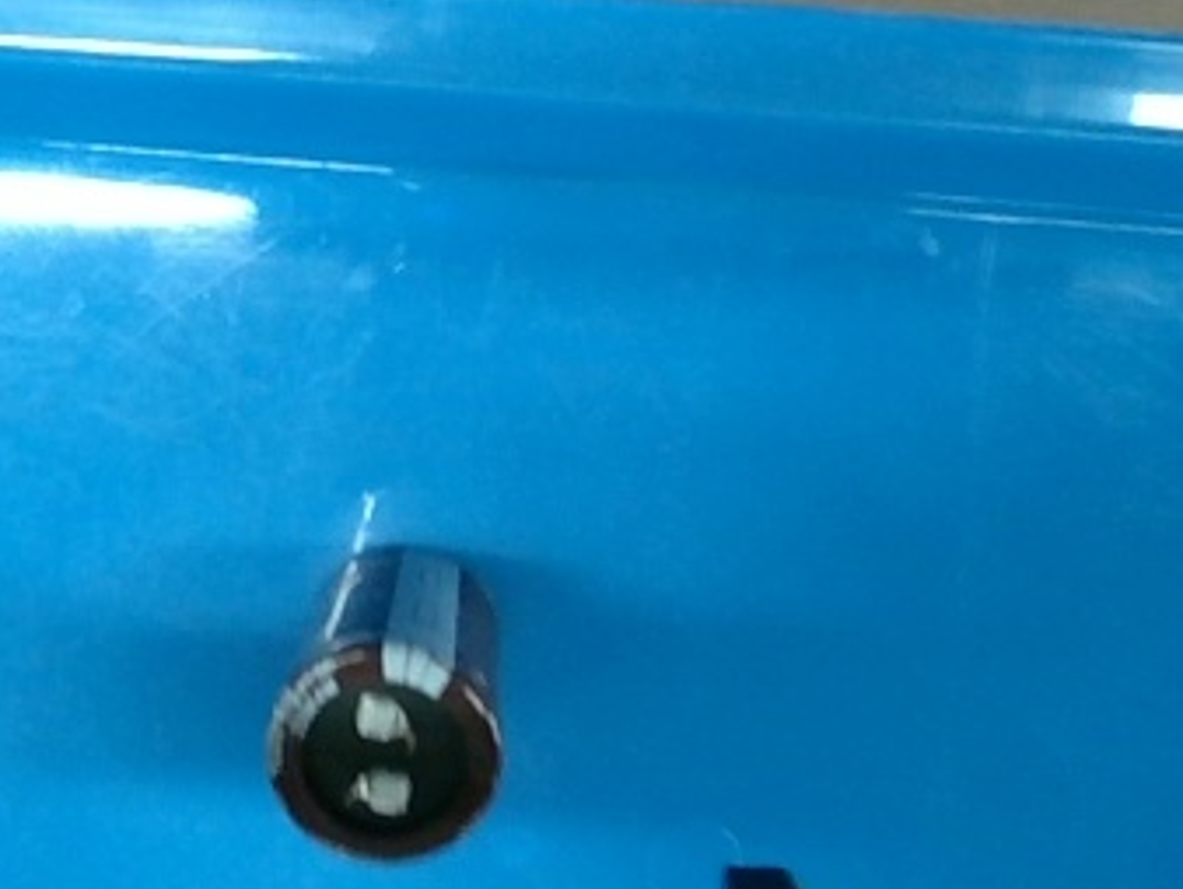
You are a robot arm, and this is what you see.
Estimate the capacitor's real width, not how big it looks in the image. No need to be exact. 3 cm.
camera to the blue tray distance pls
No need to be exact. 21 cm.
